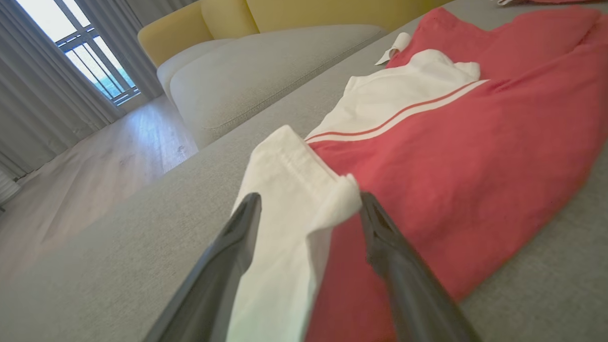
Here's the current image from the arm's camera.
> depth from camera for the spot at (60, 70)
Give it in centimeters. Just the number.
263.6
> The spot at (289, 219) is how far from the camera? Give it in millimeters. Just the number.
133
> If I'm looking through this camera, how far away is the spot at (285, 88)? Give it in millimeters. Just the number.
541
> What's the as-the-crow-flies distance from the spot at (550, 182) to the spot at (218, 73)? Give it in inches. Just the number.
31.8
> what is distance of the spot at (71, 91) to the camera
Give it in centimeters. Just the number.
275.1
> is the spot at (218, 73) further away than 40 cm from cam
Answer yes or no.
yes
